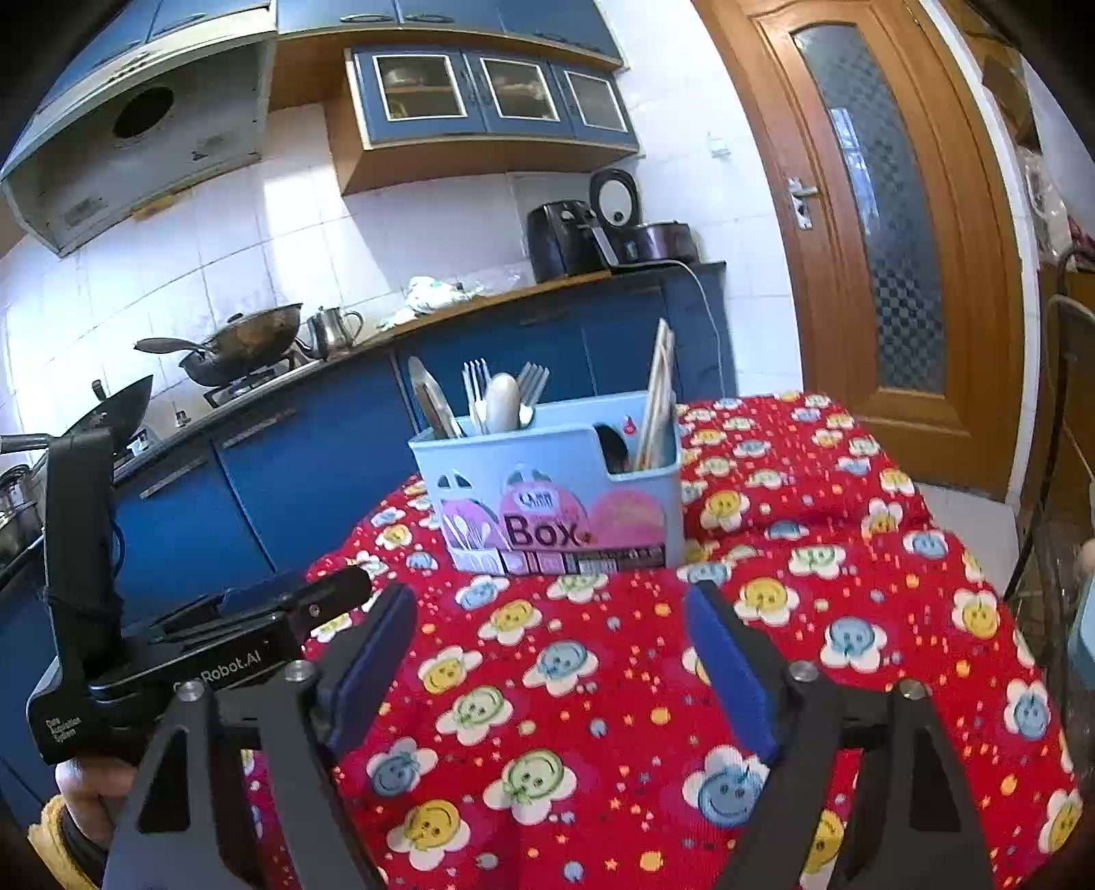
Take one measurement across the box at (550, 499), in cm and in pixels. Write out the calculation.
True size ≈ 12.8 cm
Edge pixels: (539, 405), (560, 573)
Size in pixels = √((560 − 539)² + (573 − 405)²) = 169 px
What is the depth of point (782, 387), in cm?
138.7
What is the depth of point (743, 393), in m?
1.527
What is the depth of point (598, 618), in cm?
24.6
